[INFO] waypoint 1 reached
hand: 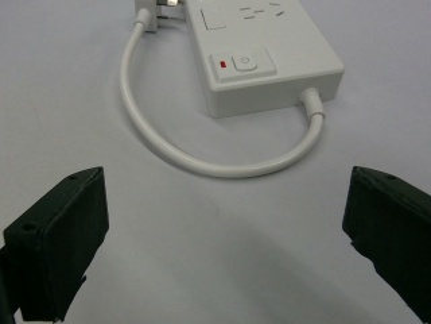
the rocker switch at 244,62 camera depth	18.5 cm
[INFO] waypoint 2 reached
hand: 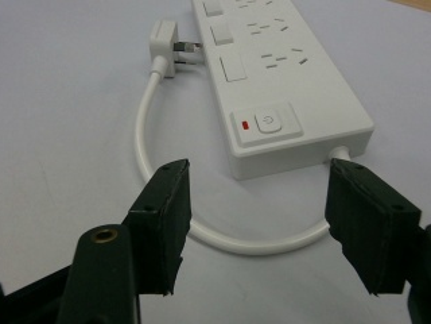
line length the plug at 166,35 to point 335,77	12.9 cm
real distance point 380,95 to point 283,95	8.6 cm
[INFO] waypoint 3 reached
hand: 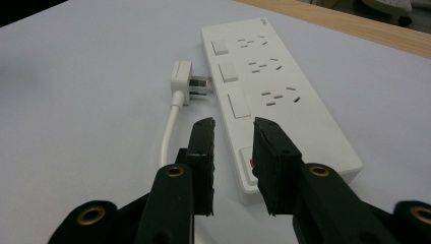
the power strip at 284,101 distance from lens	19.1 cm
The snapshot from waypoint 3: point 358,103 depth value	21.8 cm
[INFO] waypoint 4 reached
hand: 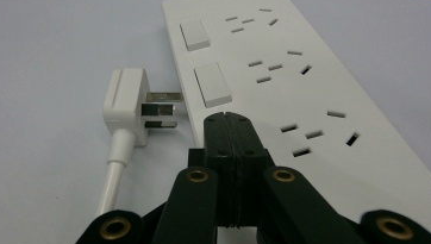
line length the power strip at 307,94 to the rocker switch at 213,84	4.7 cm
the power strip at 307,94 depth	13.0 cm
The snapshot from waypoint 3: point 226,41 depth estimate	25.3 cm
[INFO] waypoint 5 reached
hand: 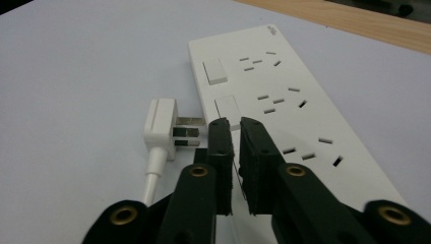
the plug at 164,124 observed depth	14.1 cm
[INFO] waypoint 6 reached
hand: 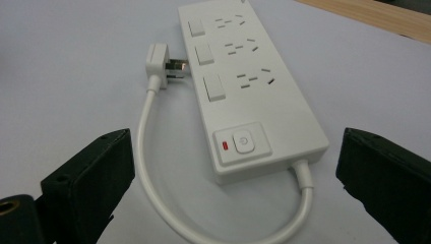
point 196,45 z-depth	22.7 cm
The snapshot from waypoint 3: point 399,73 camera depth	23.9 cm
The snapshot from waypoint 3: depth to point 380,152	18.4 cm
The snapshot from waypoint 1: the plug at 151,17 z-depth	23.8 cm
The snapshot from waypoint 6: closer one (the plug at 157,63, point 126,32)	the plug at 157,63
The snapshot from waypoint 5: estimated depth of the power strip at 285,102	15.2 cm
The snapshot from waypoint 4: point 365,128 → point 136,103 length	10.7 cm
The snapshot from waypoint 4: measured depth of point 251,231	8.2 cm
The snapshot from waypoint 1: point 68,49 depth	24.5 cm
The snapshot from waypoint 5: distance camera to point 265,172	7.4 cm
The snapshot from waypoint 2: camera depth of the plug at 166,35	22.6 cm
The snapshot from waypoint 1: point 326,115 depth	19.7 cm
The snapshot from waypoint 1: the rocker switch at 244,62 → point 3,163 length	16.5 cm
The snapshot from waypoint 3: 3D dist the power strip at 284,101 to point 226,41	10.8 cm
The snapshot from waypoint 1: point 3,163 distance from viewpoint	17.6 cm
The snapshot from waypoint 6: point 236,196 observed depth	16.7 cm
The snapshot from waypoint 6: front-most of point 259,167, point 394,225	point 394,225
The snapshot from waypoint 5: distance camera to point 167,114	14.5 cm
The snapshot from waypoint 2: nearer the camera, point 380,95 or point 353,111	point 353,111
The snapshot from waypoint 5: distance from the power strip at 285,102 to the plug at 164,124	8.3 cm
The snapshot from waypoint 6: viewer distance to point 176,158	18.8 cm
